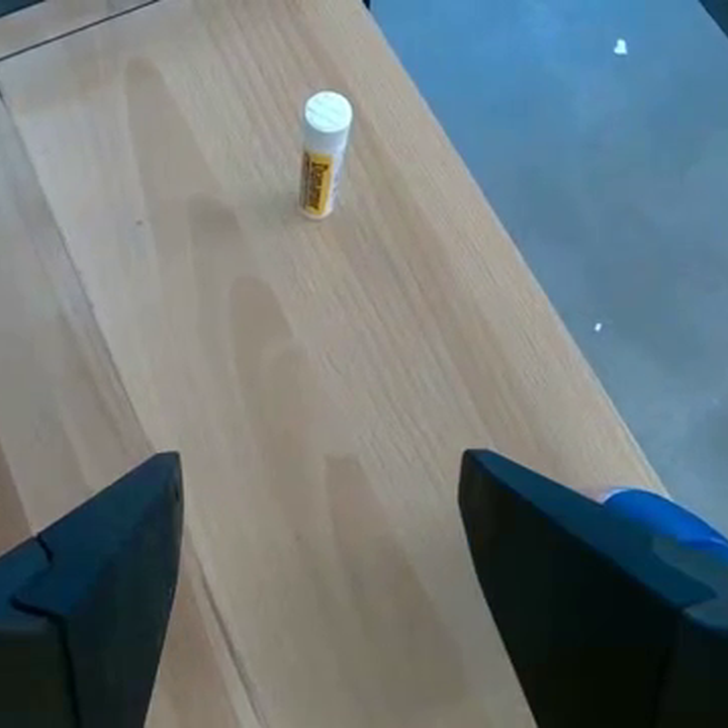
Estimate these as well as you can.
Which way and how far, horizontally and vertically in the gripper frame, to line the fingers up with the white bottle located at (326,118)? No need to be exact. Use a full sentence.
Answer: To center the white bottle located at (326,118) on the tool axis, the gripper moves 1 centimetre to the right and 6 centimetres up.
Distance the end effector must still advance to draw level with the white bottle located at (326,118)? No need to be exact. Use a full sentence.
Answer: The forward offset of the white bottle located at (326,118) from the gripper's fingertips along the gripper's axis is 17 centimetres.
